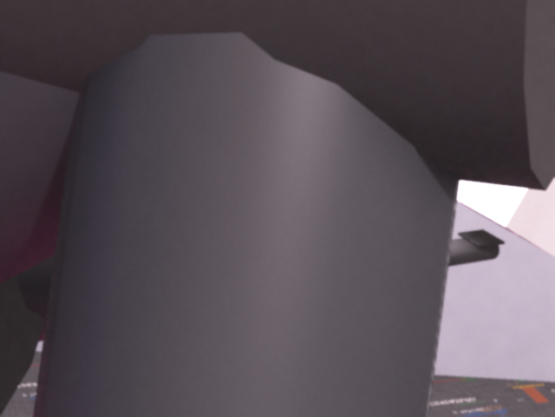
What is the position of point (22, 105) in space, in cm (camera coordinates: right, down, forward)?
(-4.7, -1.9, 24.6)

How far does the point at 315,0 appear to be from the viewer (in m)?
0.209

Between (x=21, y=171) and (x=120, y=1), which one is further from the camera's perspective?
(x=21, y=171)

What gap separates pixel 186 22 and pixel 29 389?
10.179 ft

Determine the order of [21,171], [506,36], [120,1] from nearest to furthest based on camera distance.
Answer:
[506,36], [120,1], [21,171]

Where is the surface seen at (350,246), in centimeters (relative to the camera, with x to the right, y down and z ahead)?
(1.2, 0.6, 22.0)

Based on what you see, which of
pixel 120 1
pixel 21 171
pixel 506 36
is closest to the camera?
pixel 506 36

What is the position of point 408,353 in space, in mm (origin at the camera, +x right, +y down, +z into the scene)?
(23, 25, 231)

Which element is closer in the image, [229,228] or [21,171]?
[229,228]

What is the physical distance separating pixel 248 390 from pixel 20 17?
2.97 inches

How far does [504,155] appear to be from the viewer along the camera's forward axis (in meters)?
0.220

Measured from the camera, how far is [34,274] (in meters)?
0.334

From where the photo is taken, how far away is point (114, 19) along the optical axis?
0.224 meters

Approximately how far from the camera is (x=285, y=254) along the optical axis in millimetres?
217

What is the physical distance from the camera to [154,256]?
22.0 centimetres

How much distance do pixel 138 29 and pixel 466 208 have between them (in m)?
3.055

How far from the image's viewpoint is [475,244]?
20.70 inches

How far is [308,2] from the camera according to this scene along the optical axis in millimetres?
210

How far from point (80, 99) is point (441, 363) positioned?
3.179 meters

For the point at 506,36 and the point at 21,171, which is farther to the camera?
the point at 21,171

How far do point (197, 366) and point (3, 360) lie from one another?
12.7 cm

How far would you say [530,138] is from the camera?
216 millimetres

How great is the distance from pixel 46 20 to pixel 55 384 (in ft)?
0.208
